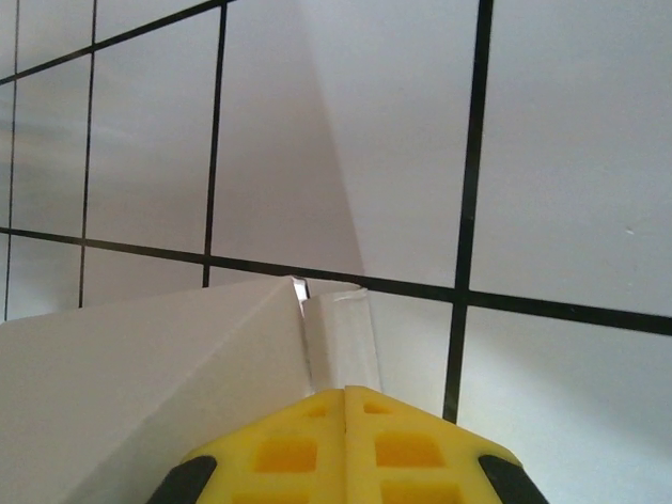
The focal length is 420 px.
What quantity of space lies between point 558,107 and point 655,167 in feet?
0.079

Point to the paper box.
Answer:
(134, 369)

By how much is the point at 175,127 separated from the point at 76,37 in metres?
0.110

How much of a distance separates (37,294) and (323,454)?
0.258 metres

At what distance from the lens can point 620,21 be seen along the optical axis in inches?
3.56

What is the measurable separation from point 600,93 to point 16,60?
333 millimetres

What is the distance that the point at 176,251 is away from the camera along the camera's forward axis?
0.575 feet

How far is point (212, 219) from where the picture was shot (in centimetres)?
16.3

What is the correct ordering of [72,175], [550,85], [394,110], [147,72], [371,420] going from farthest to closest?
[72,175] → [147,72] → [394,110] → [550,85] → [371,420]

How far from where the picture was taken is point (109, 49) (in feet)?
0.680

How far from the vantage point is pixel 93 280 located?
21.4 centimetres

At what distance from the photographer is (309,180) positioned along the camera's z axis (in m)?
0.137

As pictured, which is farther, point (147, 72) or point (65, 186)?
point (65, 186)

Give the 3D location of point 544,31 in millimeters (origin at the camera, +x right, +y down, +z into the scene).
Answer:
(49, -52, 99)

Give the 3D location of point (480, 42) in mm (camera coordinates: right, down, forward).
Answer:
(37, -53, 107)

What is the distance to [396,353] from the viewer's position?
0.389 feet

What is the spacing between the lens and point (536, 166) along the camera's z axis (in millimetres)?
99

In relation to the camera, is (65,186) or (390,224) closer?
(390,224)
